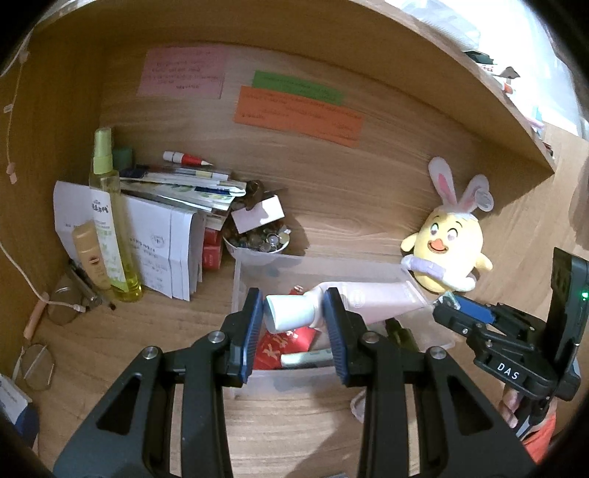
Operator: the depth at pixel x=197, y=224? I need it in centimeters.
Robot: 24.6 centimeters
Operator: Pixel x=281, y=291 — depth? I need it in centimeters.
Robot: 32.2 centimeters
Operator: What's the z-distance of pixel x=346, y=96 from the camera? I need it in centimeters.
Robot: 31.0 centimeters
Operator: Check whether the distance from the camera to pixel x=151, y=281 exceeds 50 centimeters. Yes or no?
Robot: no
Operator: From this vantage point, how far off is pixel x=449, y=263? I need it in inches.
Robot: 13.7 inches
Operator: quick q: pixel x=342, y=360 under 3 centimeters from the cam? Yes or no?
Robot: no
